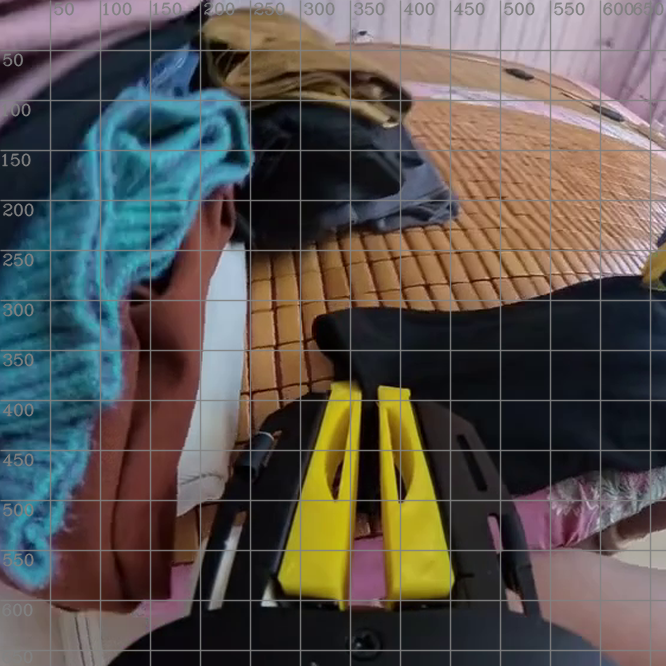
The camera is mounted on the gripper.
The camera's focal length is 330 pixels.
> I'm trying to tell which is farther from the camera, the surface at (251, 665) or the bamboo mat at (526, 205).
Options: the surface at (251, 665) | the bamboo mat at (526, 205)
the bamboo mat at (526, 205)
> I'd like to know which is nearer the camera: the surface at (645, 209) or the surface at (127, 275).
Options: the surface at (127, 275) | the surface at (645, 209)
the surface at (127, 275)
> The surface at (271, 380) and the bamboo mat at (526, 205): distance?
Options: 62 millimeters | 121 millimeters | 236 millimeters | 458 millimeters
458 millimeters
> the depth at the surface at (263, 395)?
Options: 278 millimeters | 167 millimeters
278 millimeters
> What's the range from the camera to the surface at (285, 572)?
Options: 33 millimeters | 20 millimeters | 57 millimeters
57 millimeters
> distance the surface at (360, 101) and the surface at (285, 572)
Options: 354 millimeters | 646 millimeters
354 millimeters
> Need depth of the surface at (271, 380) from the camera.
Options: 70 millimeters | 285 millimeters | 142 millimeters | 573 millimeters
285 millimeters
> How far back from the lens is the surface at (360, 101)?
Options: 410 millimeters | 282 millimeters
282 millimeters
